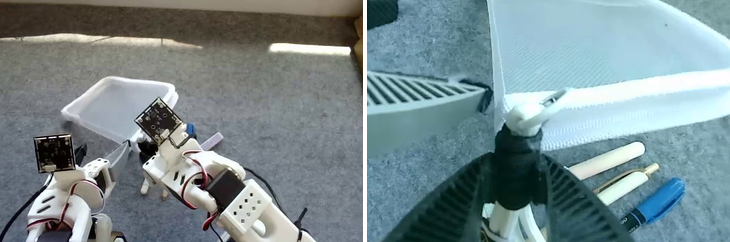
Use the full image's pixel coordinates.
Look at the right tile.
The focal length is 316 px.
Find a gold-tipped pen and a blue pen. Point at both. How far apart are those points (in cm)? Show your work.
Gold-tipped pen: pixel (626, 182), depth ≈ 23.1 cm
Blue pen: pixel (658, 201), depth ≈ 22.5 cm
Difference in the image plane ≈ 2.3 cm
Depth difference = 23.1 − 22.5 = 0.6 cm
Total distance = √(difference in the image plane² + depth difference²) = √(2.3² + 0.6²) = 2.4 cm
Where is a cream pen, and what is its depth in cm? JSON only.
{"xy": [609, 160], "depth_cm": 23.8}
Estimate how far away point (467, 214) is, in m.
0.093
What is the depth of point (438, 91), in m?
0.102
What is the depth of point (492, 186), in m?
0.117
